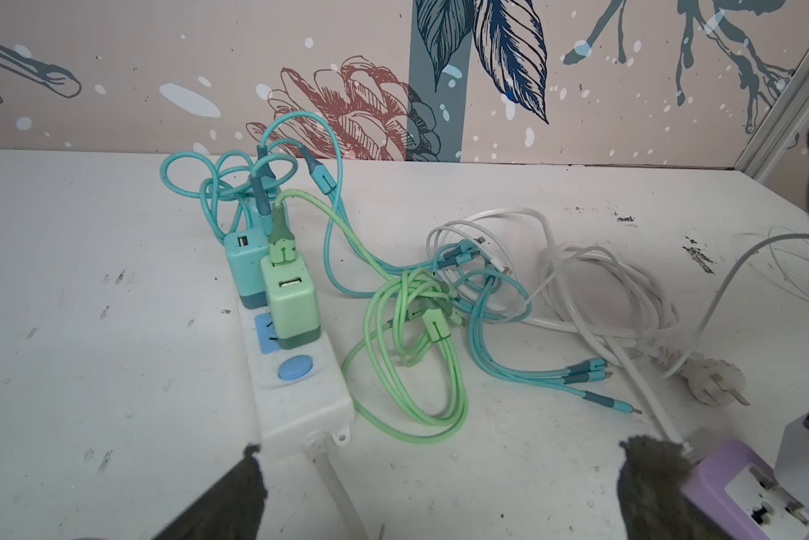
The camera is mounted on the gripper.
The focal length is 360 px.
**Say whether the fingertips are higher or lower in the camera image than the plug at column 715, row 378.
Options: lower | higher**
lower

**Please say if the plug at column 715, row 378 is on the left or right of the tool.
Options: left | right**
right

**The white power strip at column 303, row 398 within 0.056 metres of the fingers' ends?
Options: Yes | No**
No

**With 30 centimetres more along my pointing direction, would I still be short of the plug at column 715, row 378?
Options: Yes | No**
No

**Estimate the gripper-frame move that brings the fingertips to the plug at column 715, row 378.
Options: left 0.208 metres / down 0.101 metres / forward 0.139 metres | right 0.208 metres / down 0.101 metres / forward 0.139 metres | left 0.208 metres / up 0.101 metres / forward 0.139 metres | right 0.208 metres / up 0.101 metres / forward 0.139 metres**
right 0.208 metres / down 0.101 metres / forward 0.139 metres

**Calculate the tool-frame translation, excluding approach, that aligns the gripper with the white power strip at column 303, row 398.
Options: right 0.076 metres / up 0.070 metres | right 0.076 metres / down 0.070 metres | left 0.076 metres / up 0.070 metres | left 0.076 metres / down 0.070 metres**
left 0.076 metres / down 0.070 metres

